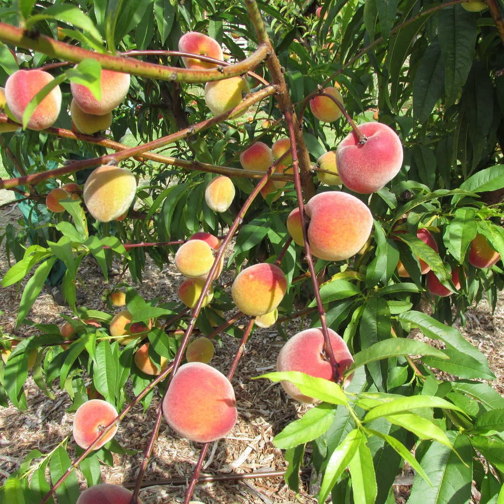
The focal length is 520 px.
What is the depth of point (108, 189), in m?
0.536
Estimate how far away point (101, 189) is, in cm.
53.4
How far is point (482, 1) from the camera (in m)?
0.675
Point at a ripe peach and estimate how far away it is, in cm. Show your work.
Position in the image: (333, 225)
Edge pixels: (287, 227), (372, 224)
Size in the image = sqrt((372 - 287)^2 + (227 - 224)^2) = 85 px
True size: about 9.2 cm
Depth = focal length * true size / size in the image = 520 * 9.2 / 85 = 56.3 cm
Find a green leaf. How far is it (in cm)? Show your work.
Position in the image: (408, 405)
Edge pixels: (367, 411), (461, 409)
Size in the image = sqrt((461 - 367)^2 + (411 - 409)^2) = 94 px
True size: about 7.6 cm
Depth = focal length * true size / size in the image = 520 * 7.6 / 94 = 42.0 cm
